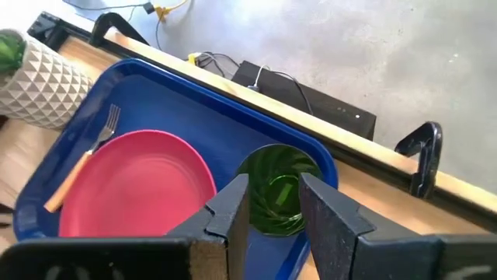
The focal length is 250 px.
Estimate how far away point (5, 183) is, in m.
0.465
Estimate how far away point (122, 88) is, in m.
0.465
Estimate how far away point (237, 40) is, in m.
1.486
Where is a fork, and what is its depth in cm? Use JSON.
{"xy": [54, 202], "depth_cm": 41.4}
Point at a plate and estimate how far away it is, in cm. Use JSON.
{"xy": [144, 186], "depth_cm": 39.0}
